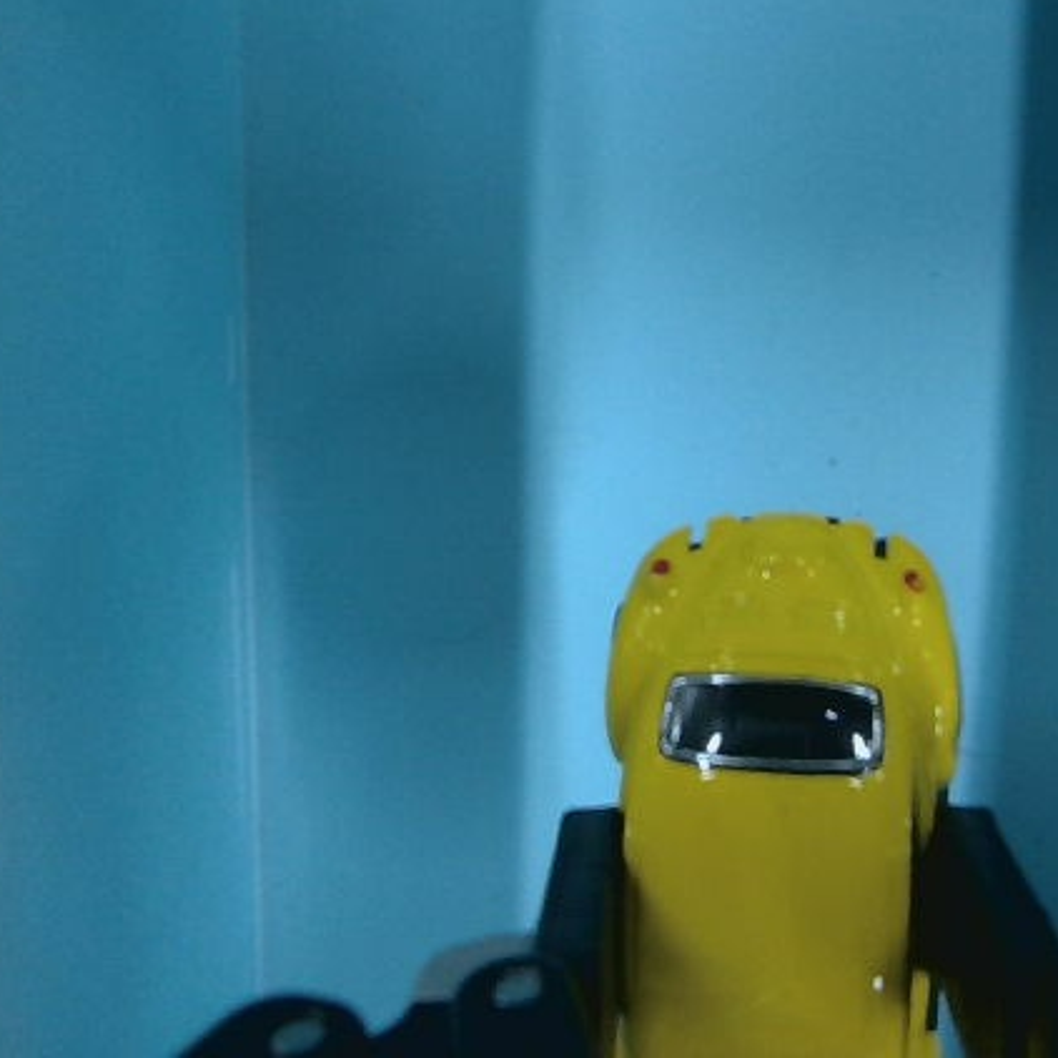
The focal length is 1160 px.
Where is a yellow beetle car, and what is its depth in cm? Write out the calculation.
Position in the image: (780, 693)
Edge pixels: (623, 785), (946, 785)
Size in pixels = 946 - 623 = 323 px
Real size ~ 4.3 cm
Depth = focal length * real size / size in pixels = 1160 * 4.3 / 323 = 15.4 cm
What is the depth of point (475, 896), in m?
0.27
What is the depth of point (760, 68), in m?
0.24
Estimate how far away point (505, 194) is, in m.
0.24
